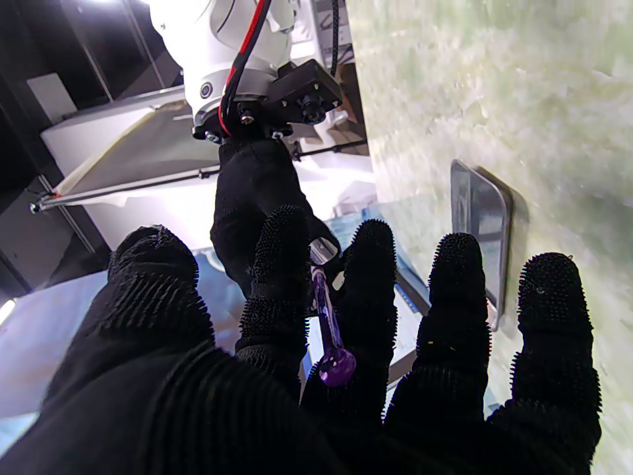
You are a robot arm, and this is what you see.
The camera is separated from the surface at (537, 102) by 0.301 meters.
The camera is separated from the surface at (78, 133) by 3.587 meters.
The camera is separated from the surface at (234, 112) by 0.256 meters.
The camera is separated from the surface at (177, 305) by 0.079 meters.
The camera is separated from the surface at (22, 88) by 3.384 meters.
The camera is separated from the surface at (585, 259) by 0.285 meters.
